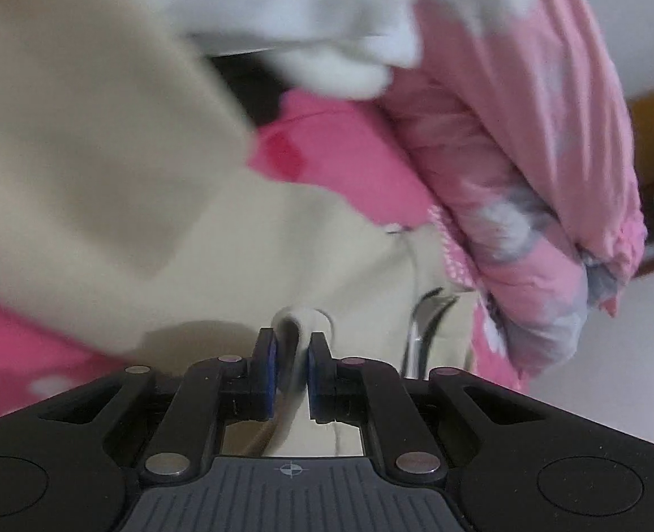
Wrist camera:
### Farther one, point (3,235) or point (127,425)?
point (3,235)

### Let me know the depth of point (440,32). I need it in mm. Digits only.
374

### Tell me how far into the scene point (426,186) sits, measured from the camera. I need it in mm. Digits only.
608

